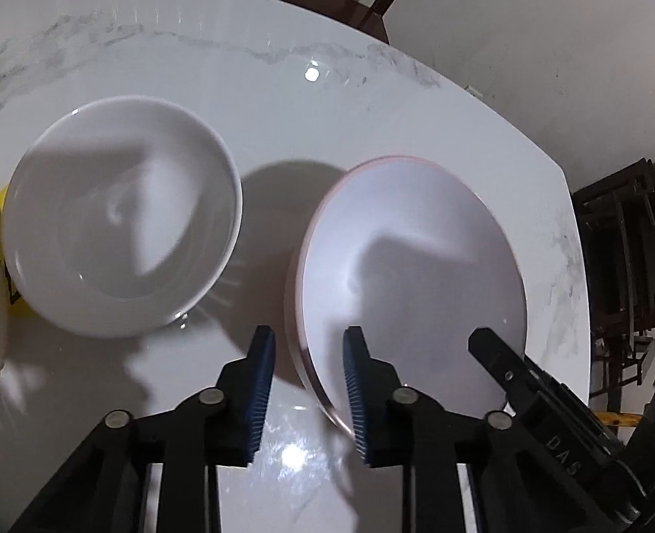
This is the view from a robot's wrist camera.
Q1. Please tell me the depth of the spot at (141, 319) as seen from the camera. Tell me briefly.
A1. The spot at (141, 319) is at a depth of 11.4 cm.

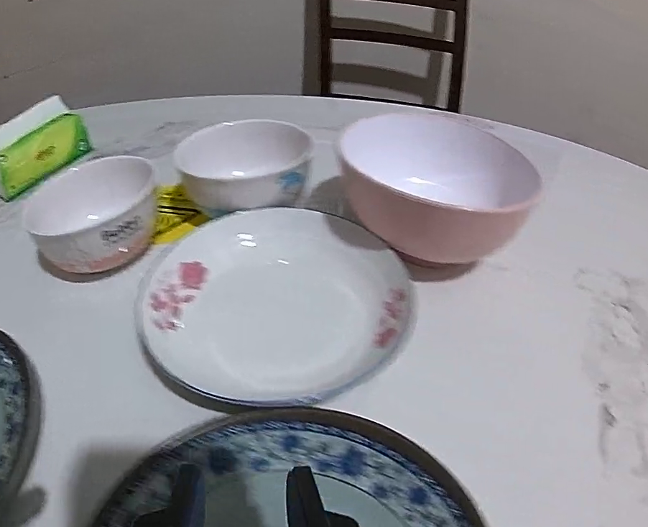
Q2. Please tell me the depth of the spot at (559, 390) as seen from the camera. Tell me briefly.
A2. The spot at (559, 390) is at a depth of 25.3 cm.

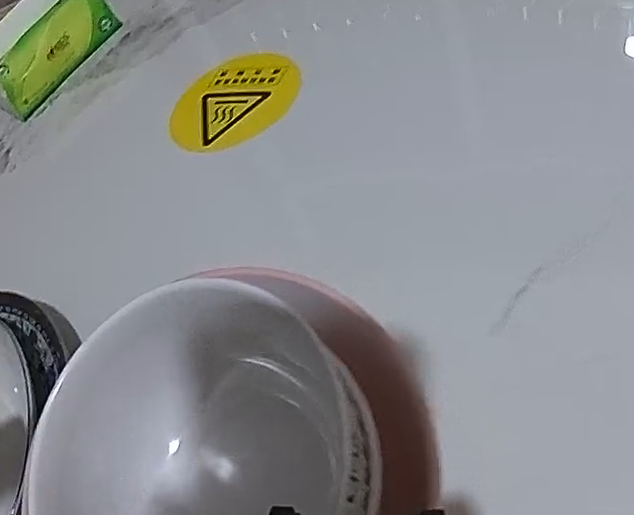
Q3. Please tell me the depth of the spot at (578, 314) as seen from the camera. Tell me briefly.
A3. The spot at (578, 314) is at a depth of 23.9 cm.

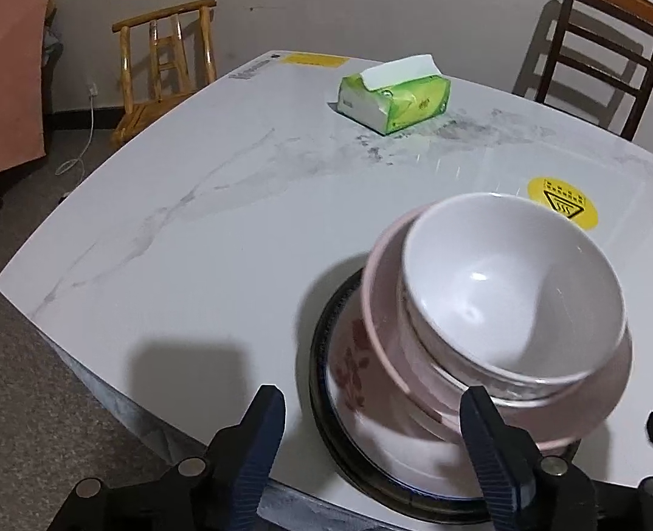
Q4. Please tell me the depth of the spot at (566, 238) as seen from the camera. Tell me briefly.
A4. The spot at (566, 238) is at a depth of 17.8 cm.

